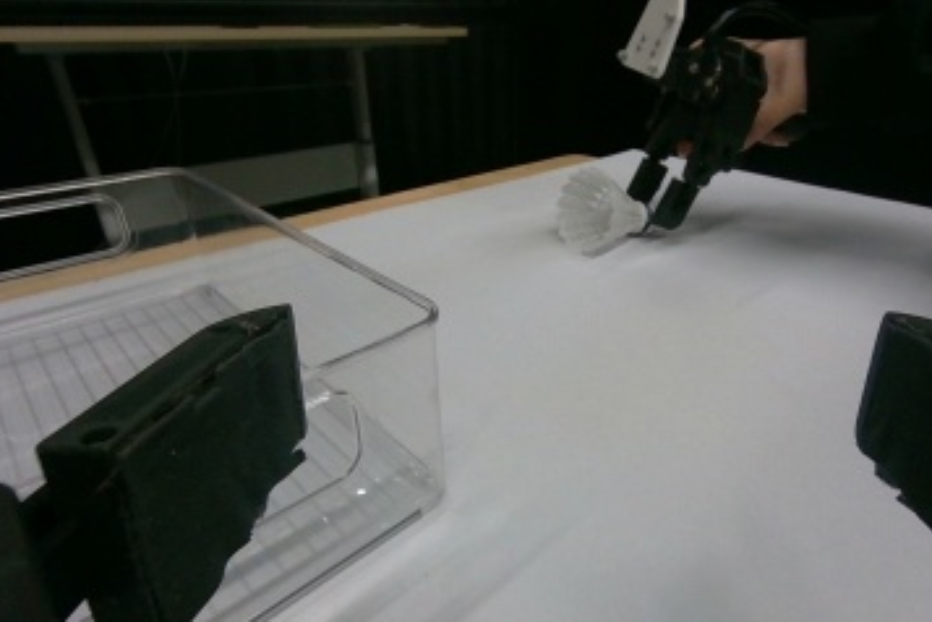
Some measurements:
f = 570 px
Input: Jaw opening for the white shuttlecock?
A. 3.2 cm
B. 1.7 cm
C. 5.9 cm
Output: C.
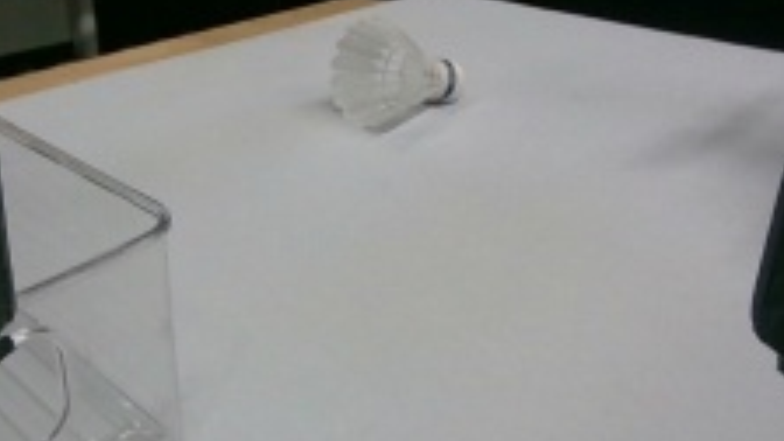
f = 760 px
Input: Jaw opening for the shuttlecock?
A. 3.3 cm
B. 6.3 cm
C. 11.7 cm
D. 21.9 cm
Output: B.
